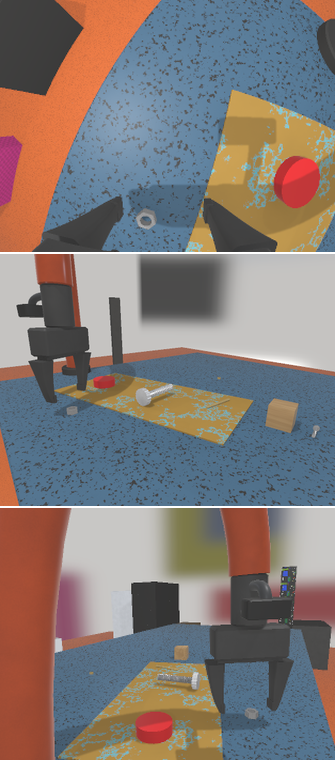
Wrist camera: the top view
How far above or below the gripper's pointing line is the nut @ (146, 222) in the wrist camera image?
Moving 1.2 inches down aligns it.
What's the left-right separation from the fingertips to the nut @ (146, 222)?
For the nut @ (146, 222): 0.8 inches left.
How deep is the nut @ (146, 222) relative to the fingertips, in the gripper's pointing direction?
Still 1.0 inches.
